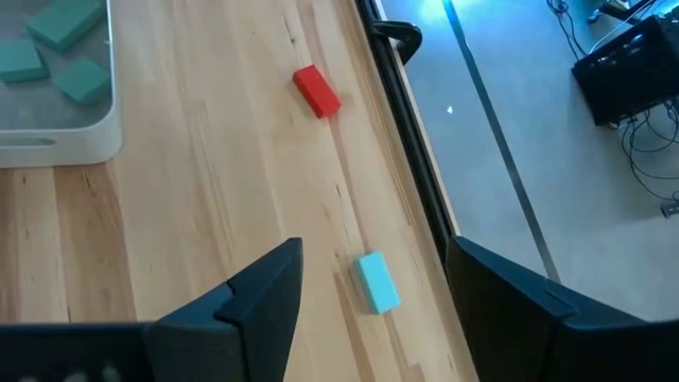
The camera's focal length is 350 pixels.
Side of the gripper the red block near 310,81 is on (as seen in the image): left
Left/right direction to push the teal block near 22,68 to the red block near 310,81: right.
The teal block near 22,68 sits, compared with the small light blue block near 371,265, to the left in the photo.
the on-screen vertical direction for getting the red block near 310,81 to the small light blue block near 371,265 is down
